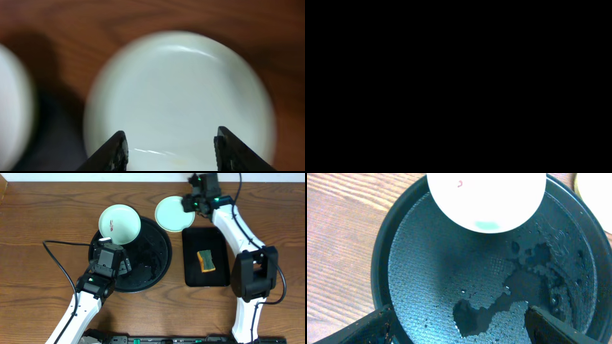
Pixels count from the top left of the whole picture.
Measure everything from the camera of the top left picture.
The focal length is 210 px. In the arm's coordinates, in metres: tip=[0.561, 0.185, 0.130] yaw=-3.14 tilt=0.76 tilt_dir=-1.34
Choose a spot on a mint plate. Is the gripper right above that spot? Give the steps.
Mint plate: at (180, 90)
Going straight down, the gripper lands at: (193, 140)
Gap right in the image ≈ -0.013 m
Gap up in the image ≈ 0.053 m
Image right, in the arm's axes = (cos(yaw), sin(yaw)) = (cos(-3.14), sin(-3.14)) = (-1.000, -0.002)
Image up, in the arm's axes = (-sin(yaw), cos(yaw)) = (0.002, -1.000)
Move = gap right × image right + gap up × image up = -0.013 × (-1.000, -0.002) + 0.053 × (0.002, -1.000) = (0.013, -0.053) m
Goal = tip + move = (0.561, 0.185) + (0.013, -0.053) = (0.574, 0.132) m
Distance to move = √(0.013² + (-0.053)²) = 0.055 m
Lined up (within 0.02 m)? 0.055 ≥ 0.02, so no
